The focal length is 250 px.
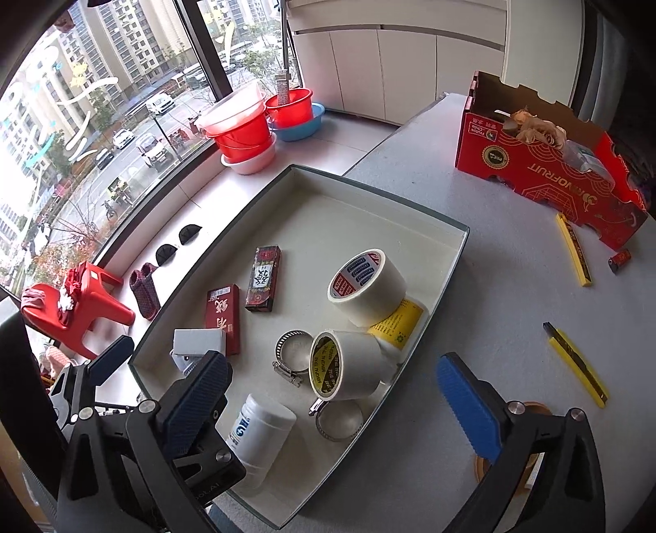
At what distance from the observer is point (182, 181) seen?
1163 mm

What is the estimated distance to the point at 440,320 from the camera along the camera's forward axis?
19.9 centimetres

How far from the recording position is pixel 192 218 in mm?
1167

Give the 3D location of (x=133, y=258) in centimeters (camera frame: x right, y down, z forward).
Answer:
(-113.0, -12.8, 111.8)

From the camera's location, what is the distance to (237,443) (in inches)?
5.34

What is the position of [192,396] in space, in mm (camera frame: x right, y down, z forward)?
(-51, 43, 75)

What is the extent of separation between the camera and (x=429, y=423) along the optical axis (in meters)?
0.162

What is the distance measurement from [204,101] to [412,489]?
1.703 m

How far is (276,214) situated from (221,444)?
241 mm

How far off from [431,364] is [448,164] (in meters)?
0.257

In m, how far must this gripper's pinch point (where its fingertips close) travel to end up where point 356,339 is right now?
0.029

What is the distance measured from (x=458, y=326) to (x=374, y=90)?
1336 millimetres

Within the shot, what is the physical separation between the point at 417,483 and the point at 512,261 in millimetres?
223

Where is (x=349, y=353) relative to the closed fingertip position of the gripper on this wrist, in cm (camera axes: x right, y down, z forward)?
(0.9, 0.6, 1.5)

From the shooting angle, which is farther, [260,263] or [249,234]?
[249,234]

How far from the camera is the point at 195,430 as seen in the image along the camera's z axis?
0.073 m

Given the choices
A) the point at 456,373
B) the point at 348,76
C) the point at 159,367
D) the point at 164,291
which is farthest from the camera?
the point at 348,76

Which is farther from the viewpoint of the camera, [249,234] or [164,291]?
[164,291]

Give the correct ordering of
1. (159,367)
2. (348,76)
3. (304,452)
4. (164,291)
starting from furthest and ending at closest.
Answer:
(348,76) > (164,291) > (159,367) > (304,452)

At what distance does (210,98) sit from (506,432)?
1669 millimetres

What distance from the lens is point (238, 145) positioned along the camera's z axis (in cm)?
106.7

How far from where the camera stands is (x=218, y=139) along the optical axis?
1.022 meters

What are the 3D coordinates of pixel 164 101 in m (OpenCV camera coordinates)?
(-0.903, -0.971, 0.884)

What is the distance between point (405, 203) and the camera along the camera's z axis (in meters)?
0.220

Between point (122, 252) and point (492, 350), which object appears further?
point (122, 252)

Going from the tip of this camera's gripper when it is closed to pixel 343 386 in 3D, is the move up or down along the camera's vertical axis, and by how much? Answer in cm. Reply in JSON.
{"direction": "down", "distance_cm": 2.5}

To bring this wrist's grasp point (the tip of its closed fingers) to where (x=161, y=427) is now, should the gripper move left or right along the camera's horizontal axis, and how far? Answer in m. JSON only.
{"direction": "left", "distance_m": 0.054}
